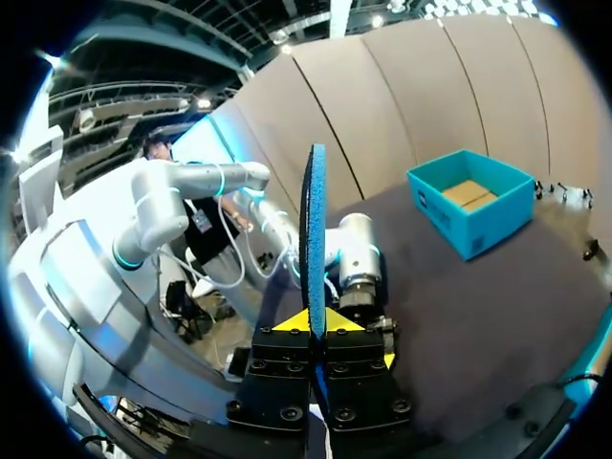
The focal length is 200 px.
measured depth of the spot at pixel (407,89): 4.4 ft.
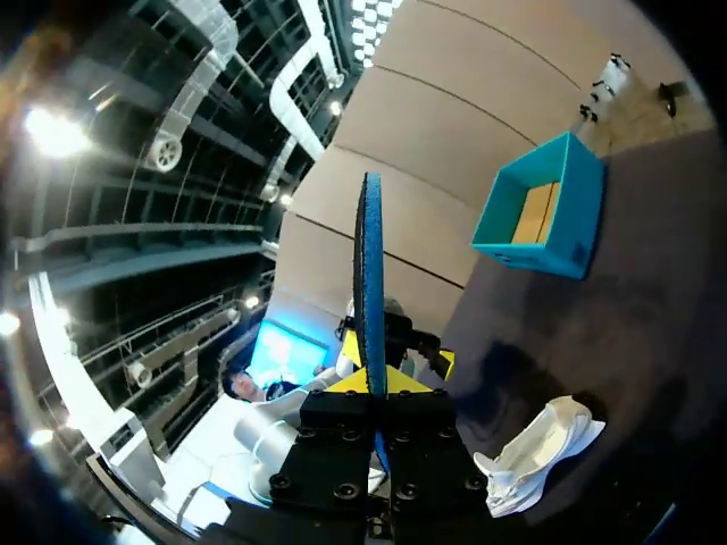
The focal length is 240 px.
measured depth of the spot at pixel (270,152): 16.4 ft.
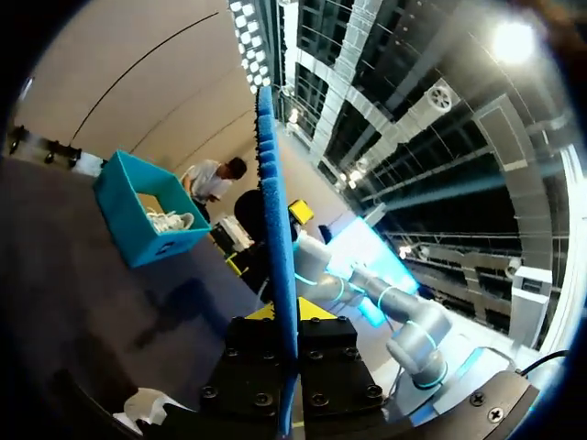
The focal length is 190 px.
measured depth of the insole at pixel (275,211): 0.2 ft.
